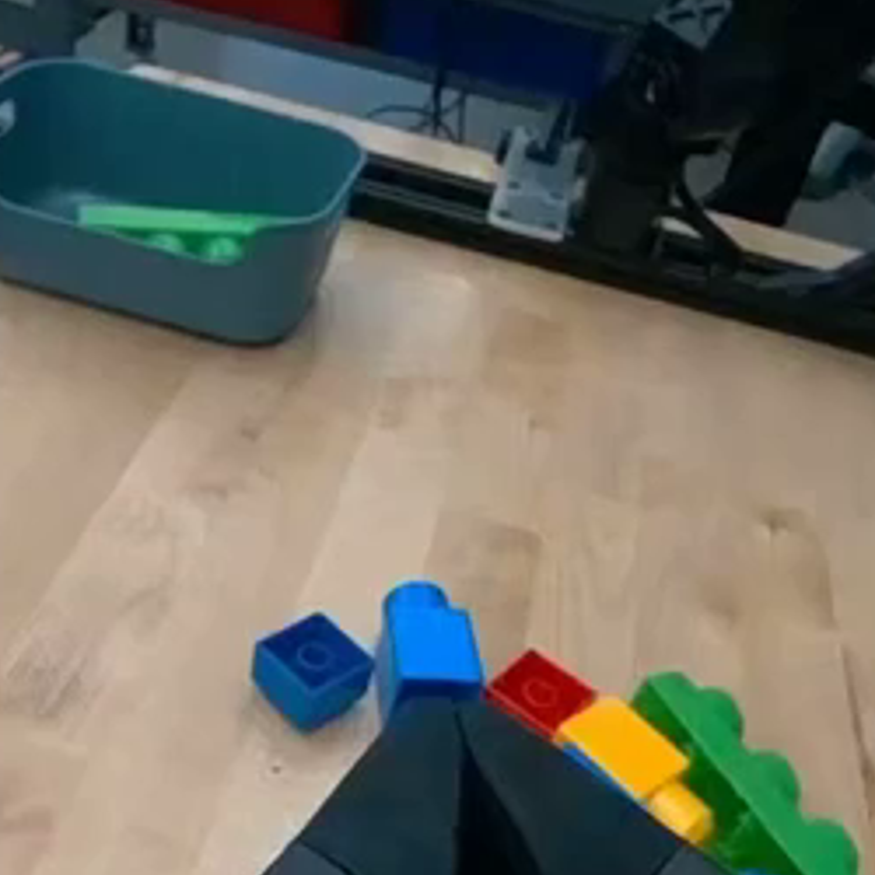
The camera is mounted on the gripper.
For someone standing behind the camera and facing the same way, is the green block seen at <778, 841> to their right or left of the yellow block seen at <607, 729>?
right
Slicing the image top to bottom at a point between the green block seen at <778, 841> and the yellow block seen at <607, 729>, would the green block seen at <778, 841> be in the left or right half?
right
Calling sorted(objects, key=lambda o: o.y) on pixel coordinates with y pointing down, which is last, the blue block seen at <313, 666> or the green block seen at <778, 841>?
the green block
